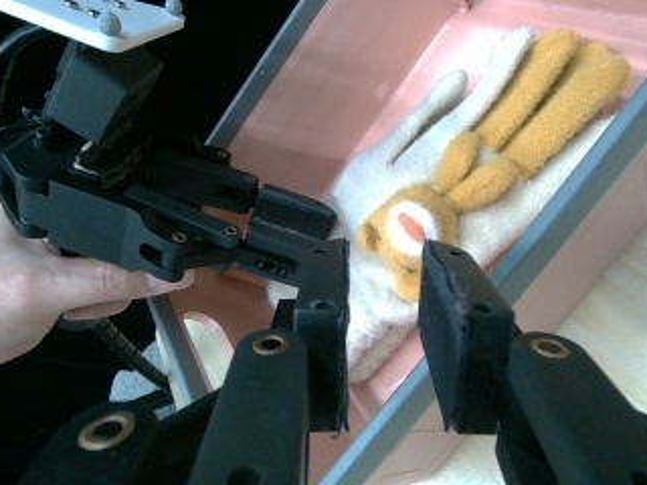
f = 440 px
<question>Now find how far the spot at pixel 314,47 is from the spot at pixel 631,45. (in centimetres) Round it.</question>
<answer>16 cm</answer>
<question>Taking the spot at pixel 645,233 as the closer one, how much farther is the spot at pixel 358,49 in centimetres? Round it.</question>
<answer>9 cm</answer>
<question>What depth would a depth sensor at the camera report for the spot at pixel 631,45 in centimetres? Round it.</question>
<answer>20 cm</answer>
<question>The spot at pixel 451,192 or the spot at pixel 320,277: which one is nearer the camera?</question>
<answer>the spot at pixel 320,277</answer>
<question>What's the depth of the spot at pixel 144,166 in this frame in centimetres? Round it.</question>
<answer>21 cm</answer>
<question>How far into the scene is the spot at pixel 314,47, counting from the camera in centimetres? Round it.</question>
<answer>25 cm</answer>
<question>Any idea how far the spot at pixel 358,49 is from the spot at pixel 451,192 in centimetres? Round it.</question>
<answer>12 cm</answer>
